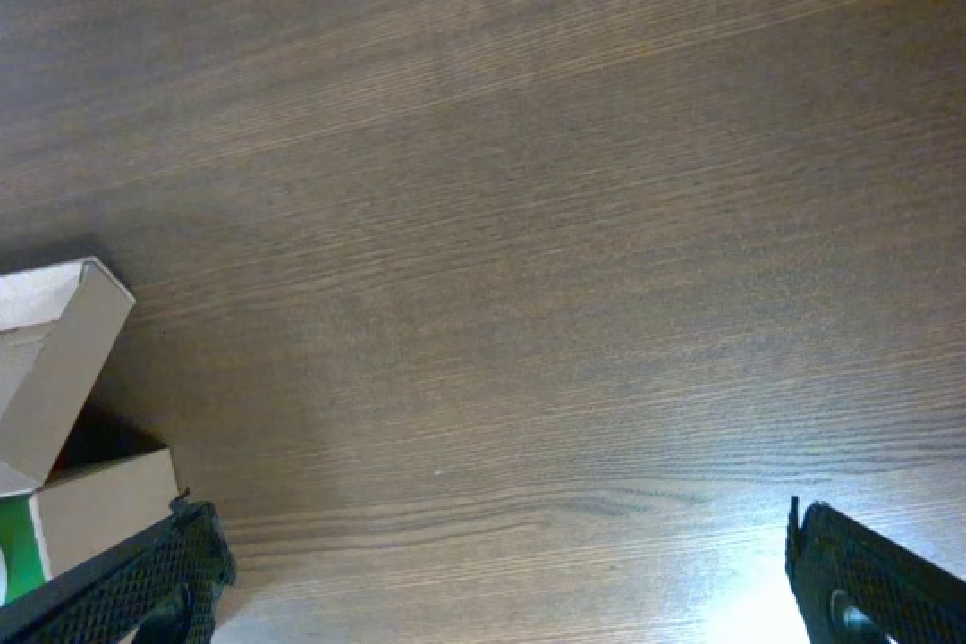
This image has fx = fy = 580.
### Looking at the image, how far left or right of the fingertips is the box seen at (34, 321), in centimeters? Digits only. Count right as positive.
-32.0

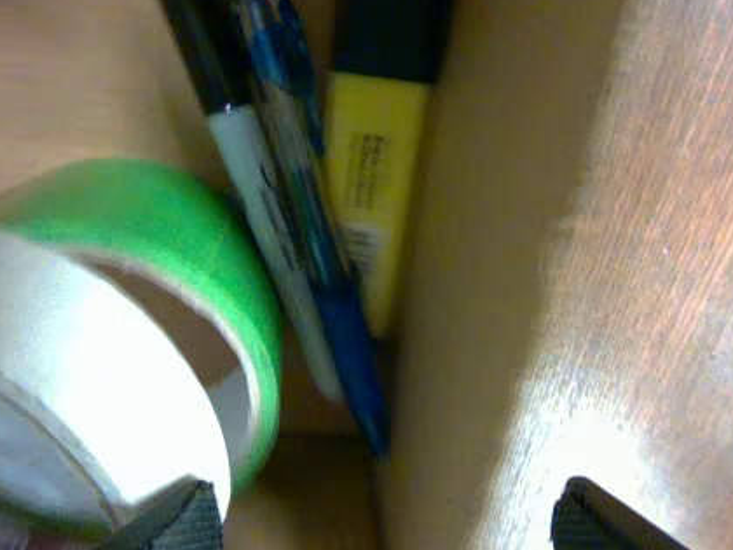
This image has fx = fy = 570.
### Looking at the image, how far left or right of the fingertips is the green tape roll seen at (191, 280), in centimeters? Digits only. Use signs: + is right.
-4.2

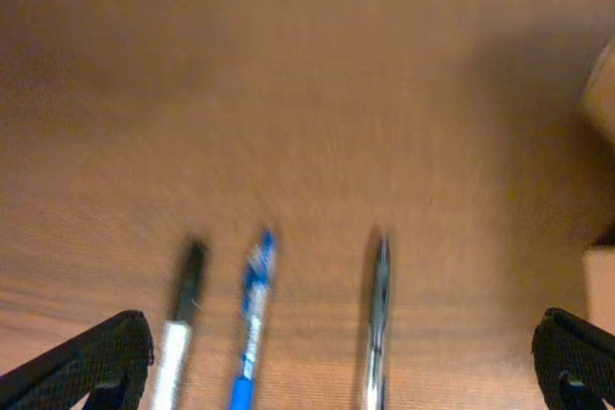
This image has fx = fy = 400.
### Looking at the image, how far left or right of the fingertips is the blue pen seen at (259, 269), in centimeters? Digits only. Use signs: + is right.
-5.5

